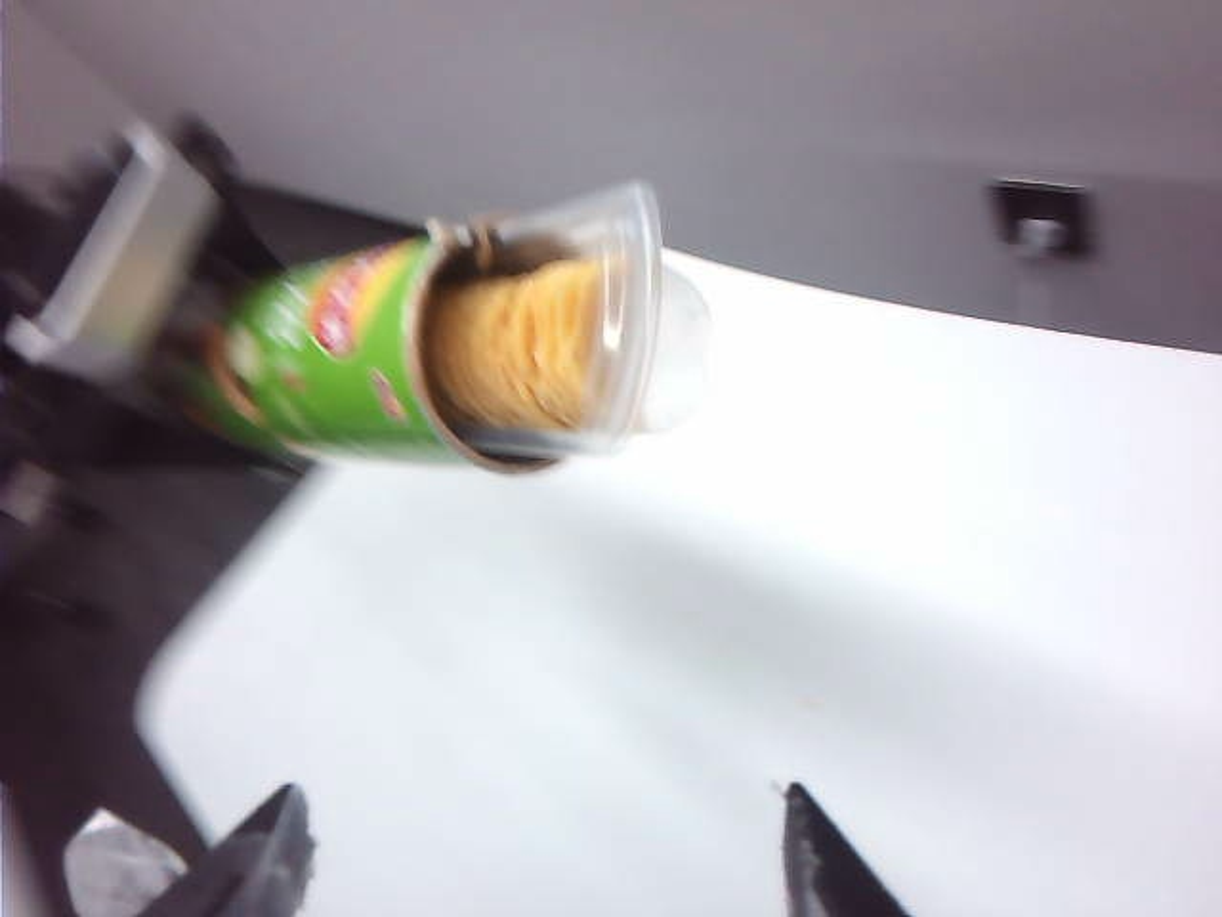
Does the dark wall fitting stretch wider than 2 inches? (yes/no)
Yes

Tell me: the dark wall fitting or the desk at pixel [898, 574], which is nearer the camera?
The desk

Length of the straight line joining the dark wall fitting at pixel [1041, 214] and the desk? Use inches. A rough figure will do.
25 inches

